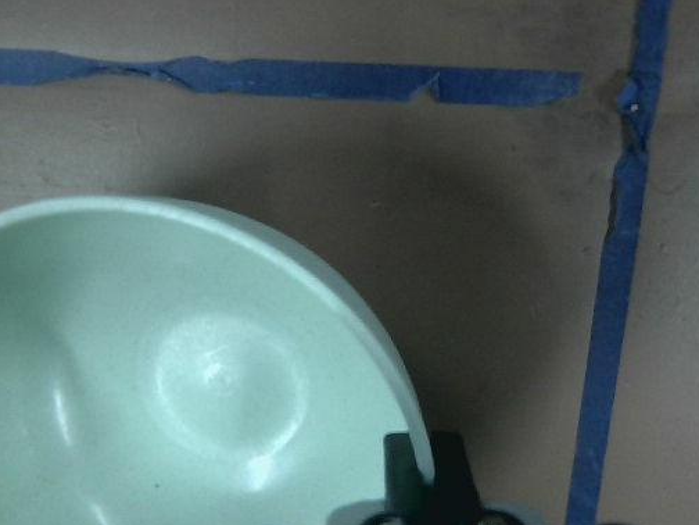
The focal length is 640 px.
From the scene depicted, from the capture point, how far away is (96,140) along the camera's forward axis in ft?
0.621

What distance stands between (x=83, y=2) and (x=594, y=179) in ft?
0.500

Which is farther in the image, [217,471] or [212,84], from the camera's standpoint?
[217,471]

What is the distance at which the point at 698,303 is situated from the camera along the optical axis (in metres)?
0.189

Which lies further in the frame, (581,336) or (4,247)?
(581,336)

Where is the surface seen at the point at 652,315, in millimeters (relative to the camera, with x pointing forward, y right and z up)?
(191, 92, -16)

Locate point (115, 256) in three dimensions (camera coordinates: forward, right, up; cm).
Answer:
(18.1, -6.5, 0.2)

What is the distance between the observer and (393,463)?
0.143 meters

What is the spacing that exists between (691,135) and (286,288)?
0.122m

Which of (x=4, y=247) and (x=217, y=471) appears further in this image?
(x=217, y=471)

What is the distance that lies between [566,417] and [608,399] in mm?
14

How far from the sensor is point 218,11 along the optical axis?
6.96 inches

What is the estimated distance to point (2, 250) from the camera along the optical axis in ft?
0.539

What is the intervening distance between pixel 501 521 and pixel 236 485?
0.117m

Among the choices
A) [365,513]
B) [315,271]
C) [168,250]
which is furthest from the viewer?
[168,250]

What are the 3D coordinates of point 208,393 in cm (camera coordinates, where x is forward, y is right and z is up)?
(20.6, -4.4, -4.1)

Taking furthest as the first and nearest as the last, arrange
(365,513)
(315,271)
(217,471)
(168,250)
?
(217,471) → (168,250) → (315,271) → (365,513)

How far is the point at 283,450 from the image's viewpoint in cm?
20.5

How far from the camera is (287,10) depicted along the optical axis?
175 mm

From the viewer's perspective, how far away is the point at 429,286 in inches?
7.63

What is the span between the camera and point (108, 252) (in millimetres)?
180

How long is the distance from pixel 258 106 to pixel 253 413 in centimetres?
9.5
